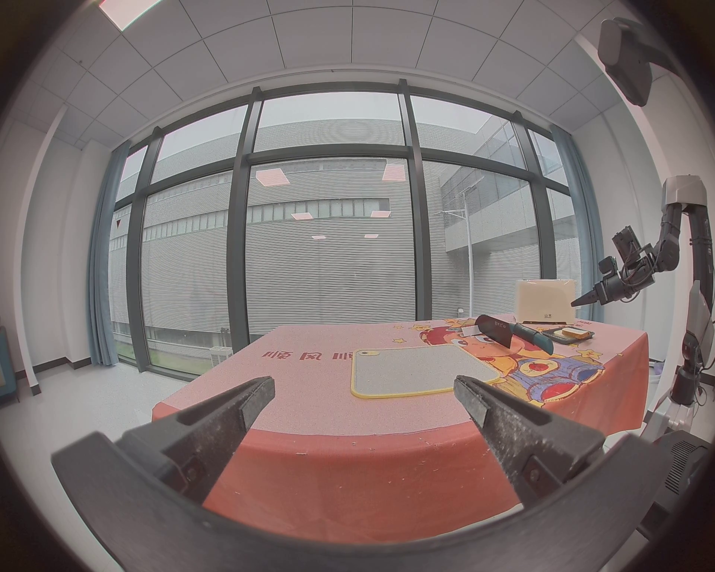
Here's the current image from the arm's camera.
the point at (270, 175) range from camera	149 cm
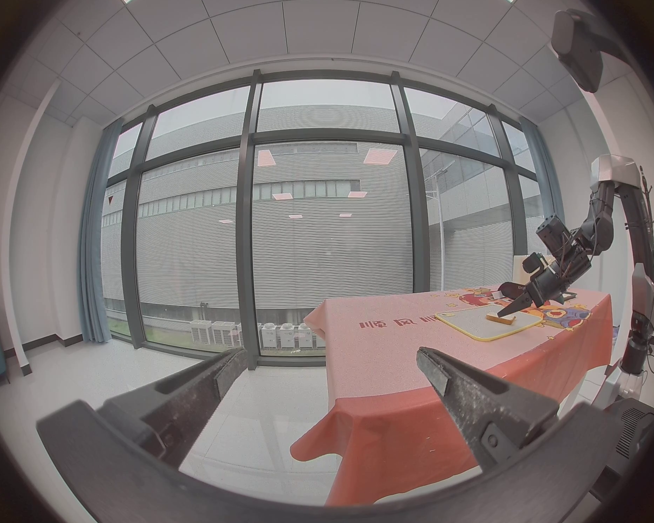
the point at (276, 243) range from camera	152 cm
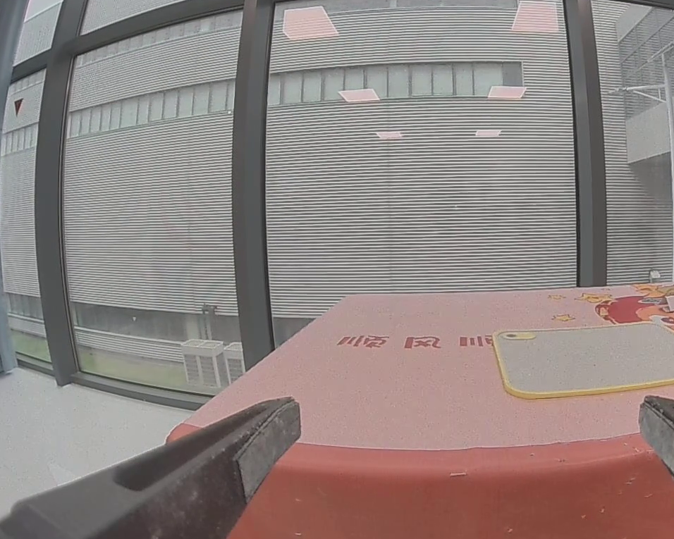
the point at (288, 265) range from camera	177 cm
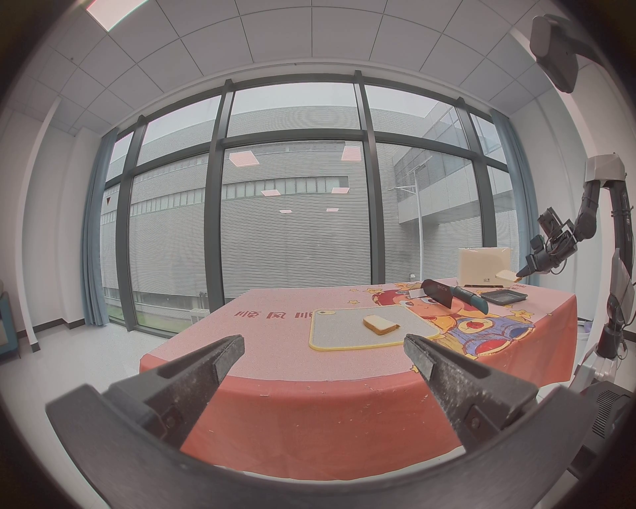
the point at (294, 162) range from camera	152 cm
